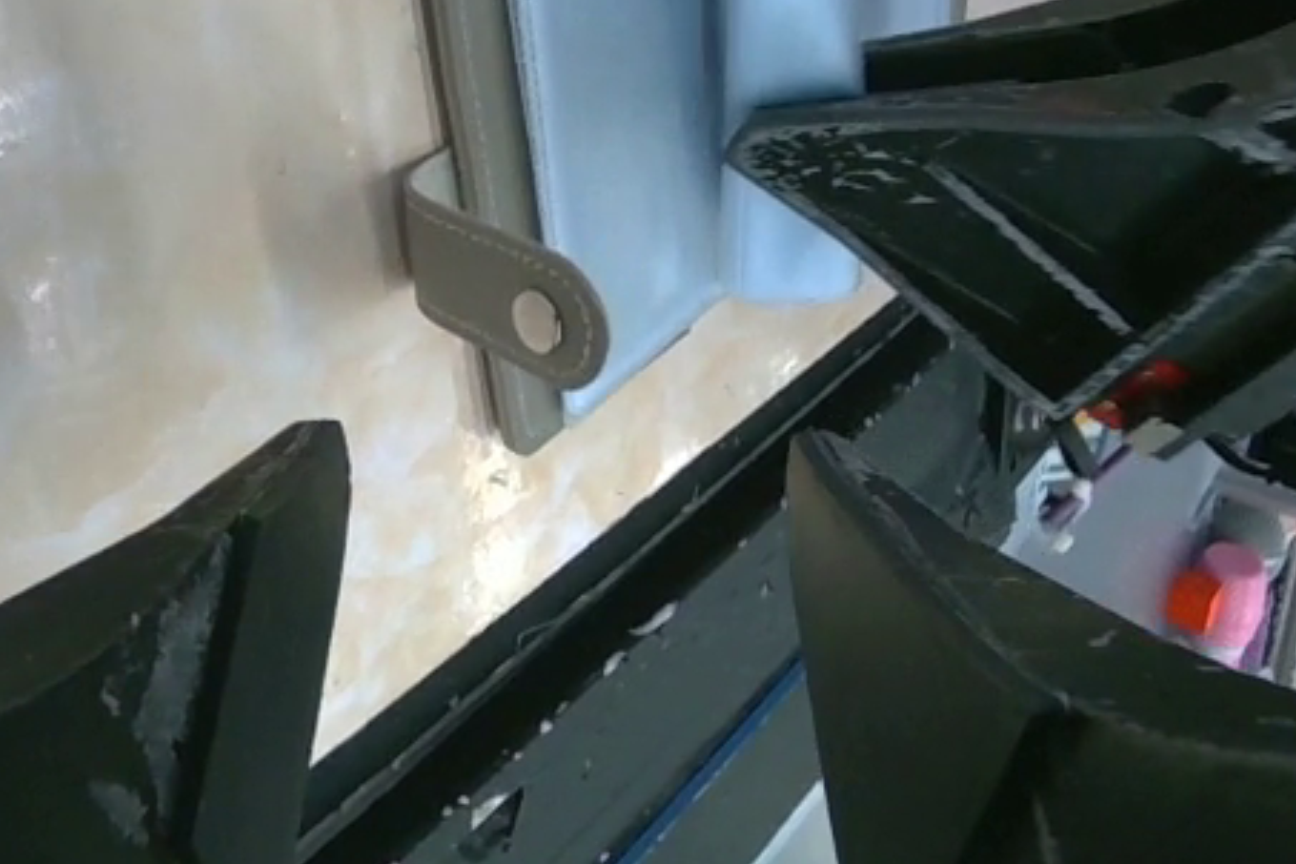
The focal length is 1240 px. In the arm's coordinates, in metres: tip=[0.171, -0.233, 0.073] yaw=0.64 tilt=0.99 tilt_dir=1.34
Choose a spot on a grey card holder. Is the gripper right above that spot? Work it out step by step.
Grey card holder: at (516, 301)
Spot straight below the gripper: (251, 352)
Error right in the picture ~ 0.026 m
Error up in the picture ~ 0.008 m
Picture right, in the arm's axes = (cos(yaw), sin(yaw)) = (cos(0.64), sin(0.64)) = (0.802, 0.597)
Picture up, in the arm's axes = (-sin(yaw), cos(yaw)) = (-0.597, 0.802)
Move = error right * picture right + error up * picture up = 0.026 * (0.802, 0.597) + 0.008 * (-0.597, 0.802) = (0.016, 0.022) m
Target = tip + move = (0.171, -0.233) + (0.016, 0.022) = (0.187, -0.211) m
Length of the move = sqrt(0.016**2 + 0.022**2) = 0.027 m
Lined up (within 0.02 m)? 0.027 >= 0.02, so no
